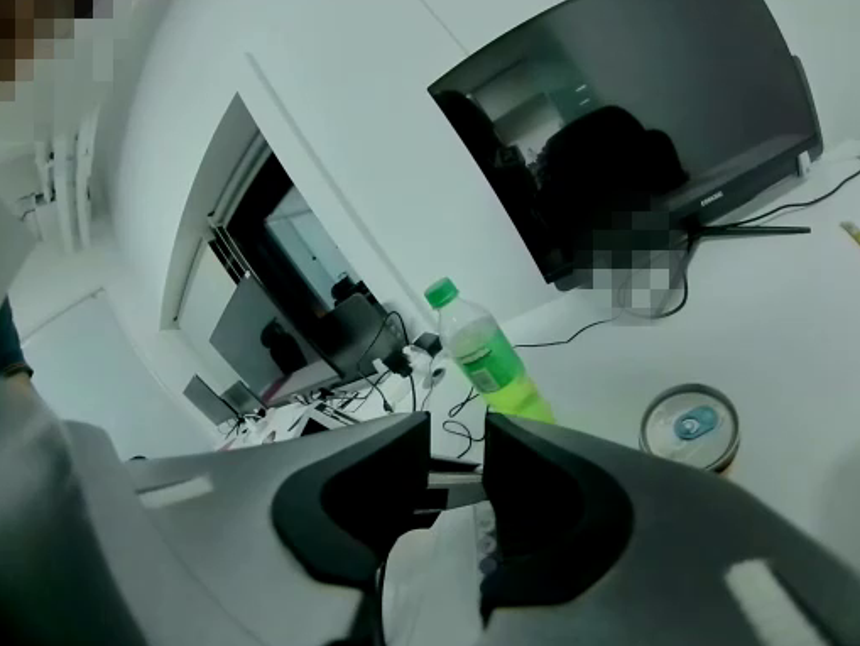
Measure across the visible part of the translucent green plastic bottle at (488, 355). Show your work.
Physical size ≈ 5.2 cm
Opposite edges: (466, 372), (508, 342)
Apparent size = √((508 − 466)² + (372 − 342)²) = 52 px
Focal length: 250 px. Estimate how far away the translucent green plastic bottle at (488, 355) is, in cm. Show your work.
Depth = focal length × physical size ÷ apparent size = 250 × 5.2 ÷ 52 = 25.0 cm
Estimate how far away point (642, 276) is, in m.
0.426
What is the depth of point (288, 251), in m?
1.056
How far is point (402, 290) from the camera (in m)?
0.715
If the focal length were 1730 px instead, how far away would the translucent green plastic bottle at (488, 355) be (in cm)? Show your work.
Depth = focal length × physical size ÷ apparent size = 1730 × 5.2 ÷ 52 = 173.0 cm
